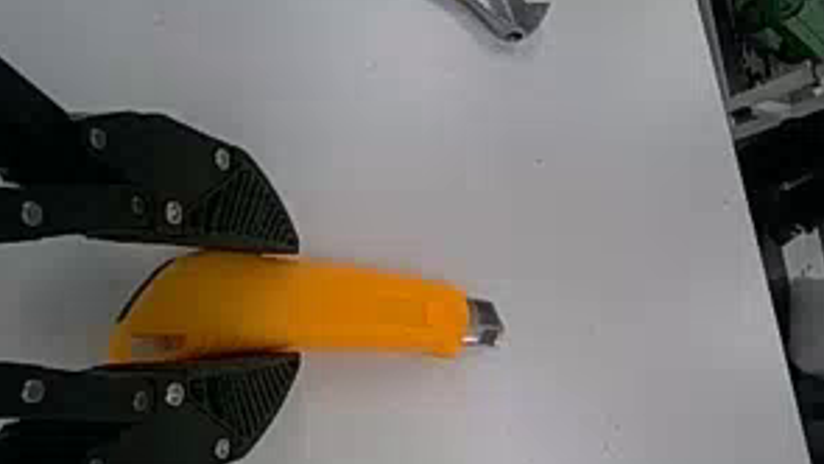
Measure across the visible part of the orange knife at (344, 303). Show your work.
Physical size: about 13.1 cm
Opposite edges: (126, 308), (480, 301)
Size in the image = sqrt((480 - 126)^2 + (308 - 301)^2) = 354 px
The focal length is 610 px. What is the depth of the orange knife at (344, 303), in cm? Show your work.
Distance = focal length * physical size / size in the image = 610 * 13.1 / 354 = 22.6 cm
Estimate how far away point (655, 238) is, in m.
0.368
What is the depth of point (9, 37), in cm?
16.9
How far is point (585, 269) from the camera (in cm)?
32.1
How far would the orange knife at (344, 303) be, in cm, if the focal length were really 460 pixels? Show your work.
Distance = focal length * physical size / size in the image = 460 * 13.1 / 354 = 17.0 cm
